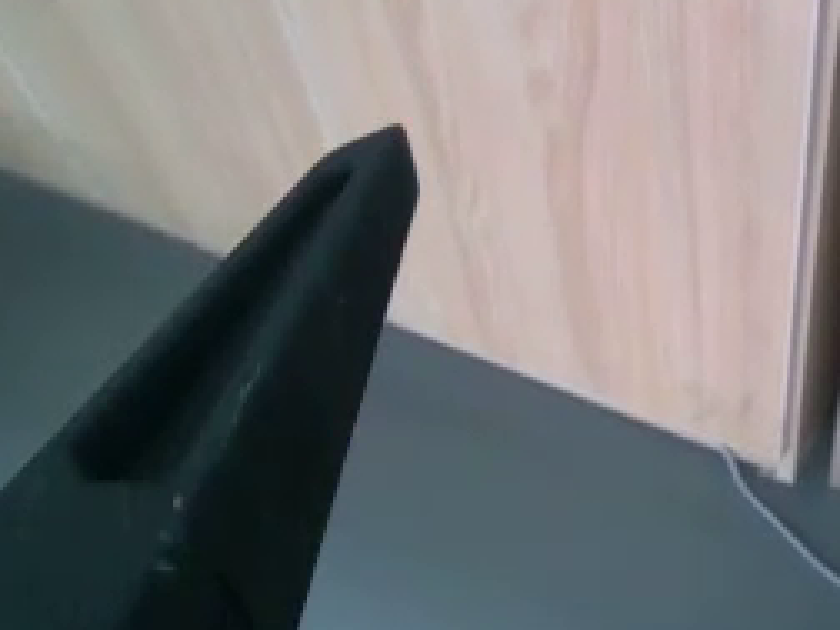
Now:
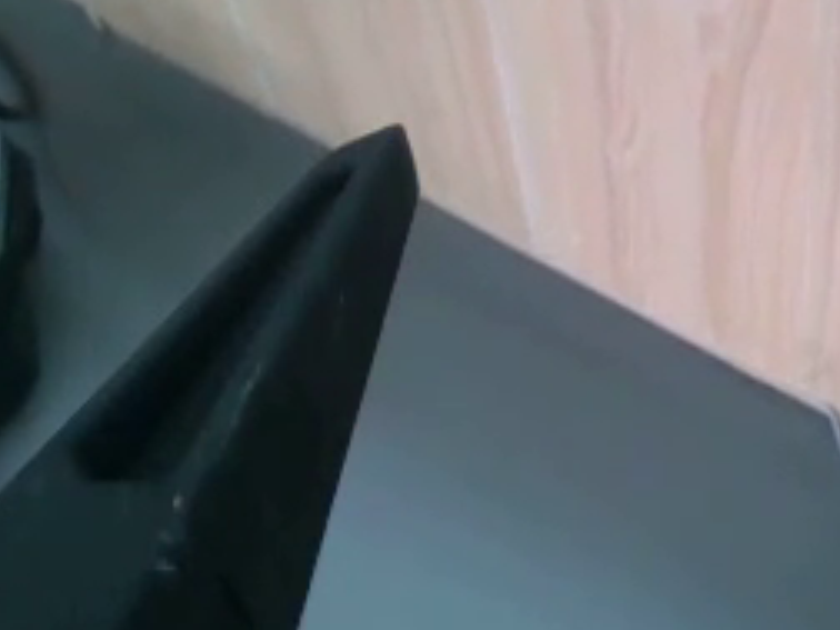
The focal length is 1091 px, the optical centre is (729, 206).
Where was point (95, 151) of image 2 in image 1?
out of view
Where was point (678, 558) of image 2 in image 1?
[581, 624]
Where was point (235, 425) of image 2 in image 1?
on the gripper
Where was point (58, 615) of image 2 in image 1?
on the gripper
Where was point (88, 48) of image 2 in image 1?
out of view
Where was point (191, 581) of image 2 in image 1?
on the gripper
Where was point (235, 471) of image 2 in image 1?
on the gripper
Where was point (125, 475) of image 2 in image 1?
on the gripper
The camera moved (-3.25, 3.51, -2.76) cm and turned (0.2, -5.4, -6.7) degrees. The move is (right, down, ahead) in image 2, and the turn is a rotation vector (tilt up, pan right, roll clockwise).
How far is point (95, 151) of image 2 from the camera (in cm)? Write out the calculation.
Match in image 1: out of view, so can't triangulate
Depth by eye ≈ 113.3 cm
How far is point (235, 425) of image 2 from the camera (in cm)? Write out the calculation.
Match in image 1: it moves with the camera, so can't triangulate
Depth by eye ≈ 8.6 cm
